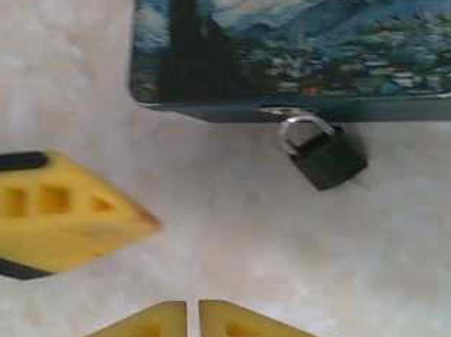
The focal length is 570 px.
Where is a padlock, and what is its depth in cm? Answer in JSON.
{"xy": [326, 157], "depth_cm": 29.5}
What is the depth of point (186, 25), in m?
0.295
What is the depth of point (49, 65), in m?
0.455
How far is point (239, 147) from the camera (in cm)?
35.1
